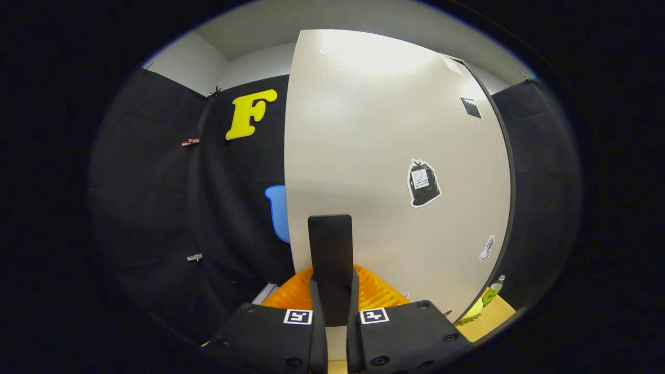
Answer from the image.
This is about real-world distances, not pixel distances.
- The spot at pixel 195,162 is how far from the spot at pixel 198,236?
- Approximately 444 millimetres
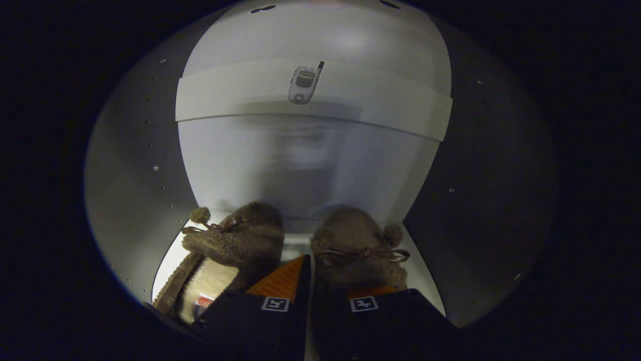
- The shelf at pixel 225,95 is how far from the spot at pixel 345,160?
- Approximately 155 millimetres
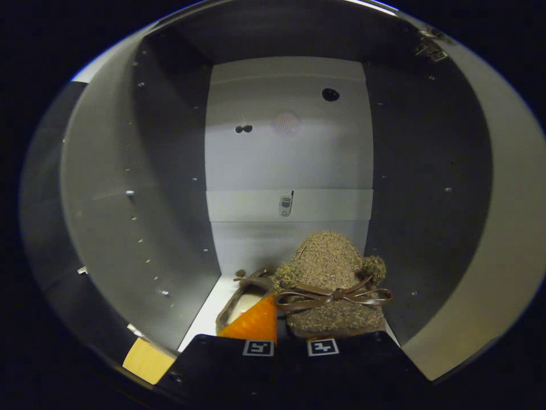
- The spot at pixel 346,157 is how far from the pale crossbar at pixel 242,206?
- Approximately 232 millimetres
